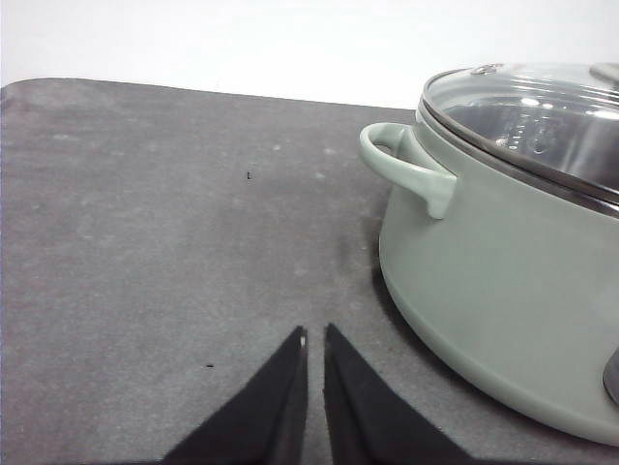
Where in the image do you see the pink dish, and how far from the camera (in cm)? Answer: I don't see any pink dish in this image.
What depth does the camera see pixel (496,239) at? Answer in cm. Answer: 20.1 centimetres.
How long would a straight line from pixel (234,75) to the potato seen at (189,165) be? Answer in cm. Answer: I can't see the potato here.
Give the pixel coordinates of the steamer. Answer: (493,262)
